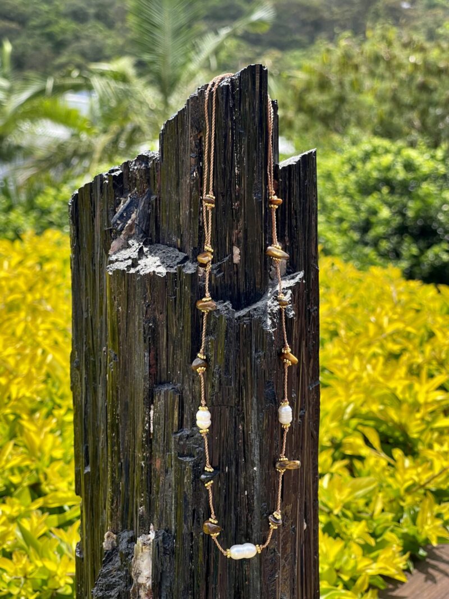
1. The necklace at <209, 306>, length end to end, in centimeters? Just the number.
21.5
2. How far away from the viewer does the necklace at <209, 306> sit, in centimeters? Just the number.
39.3
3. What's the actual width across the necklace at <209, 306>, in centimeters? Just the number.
3.7
